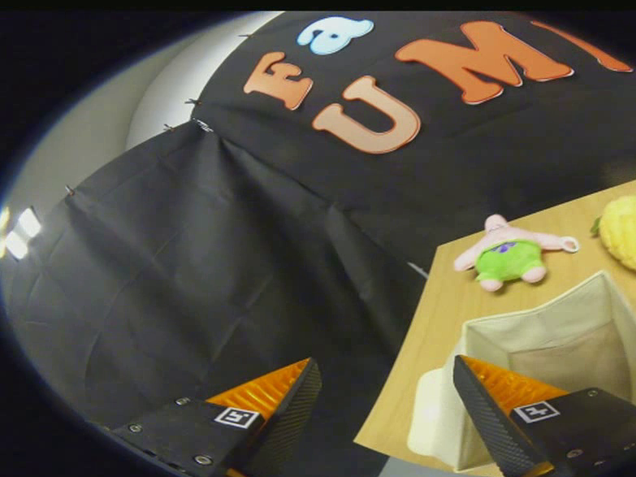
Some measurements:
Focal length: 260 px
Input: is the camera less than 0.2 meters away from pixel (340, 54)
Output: no
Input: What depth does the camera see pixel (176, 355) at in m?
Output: 0.483 meters
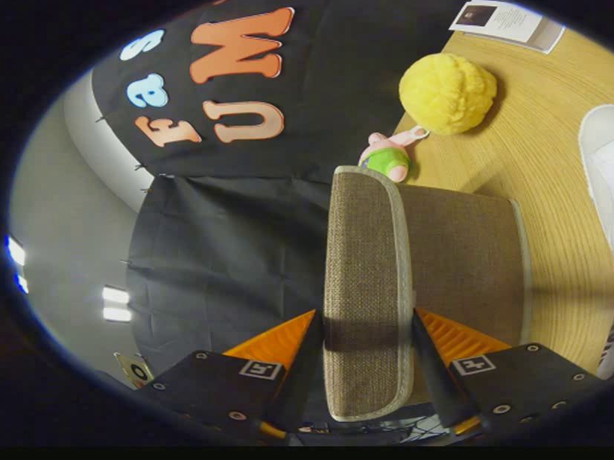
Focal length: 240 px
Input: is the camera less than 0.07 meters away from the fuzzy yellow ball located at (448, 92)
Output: no
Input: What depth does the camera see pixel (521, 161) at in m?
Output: 0.143 meters
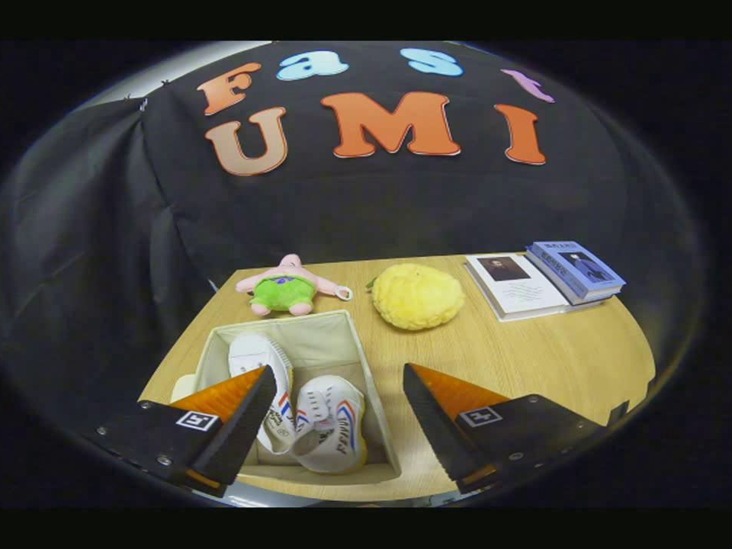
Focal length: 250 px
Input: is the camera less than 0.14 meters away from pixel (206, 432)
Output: yes
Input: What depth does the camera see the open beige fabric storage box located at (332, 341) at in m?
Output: 0.301 meters
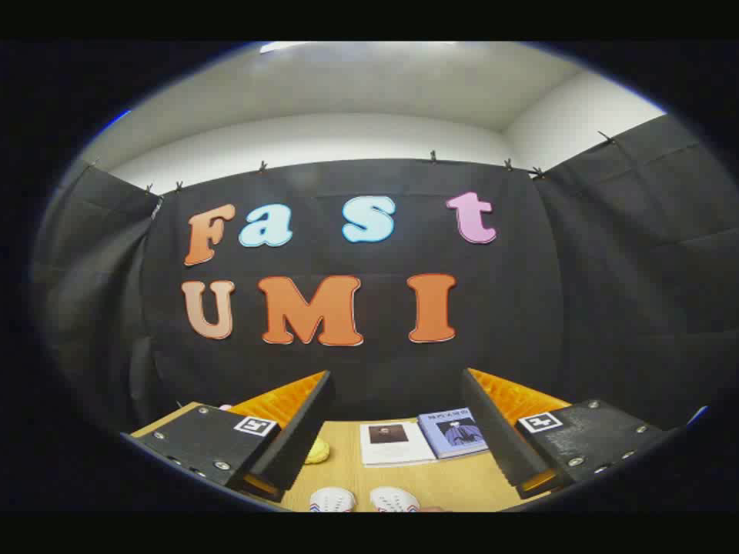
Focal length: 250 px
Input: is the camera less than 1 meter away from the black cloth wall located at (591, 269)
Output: yes
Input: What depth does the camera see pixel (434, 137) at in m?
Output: 1.345 meters
